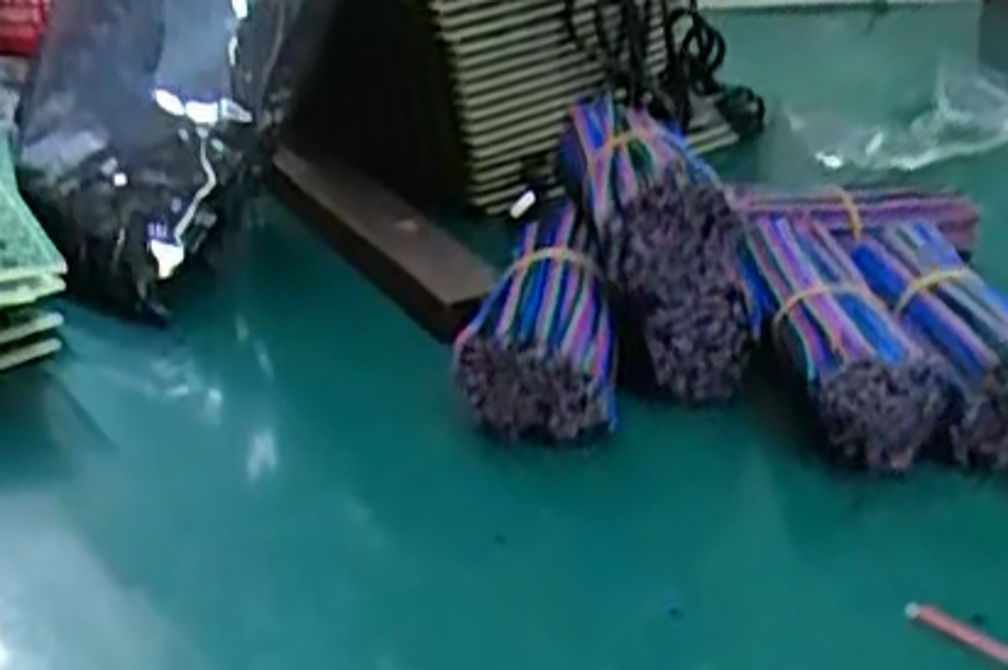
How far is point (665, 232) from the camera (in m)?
0.46
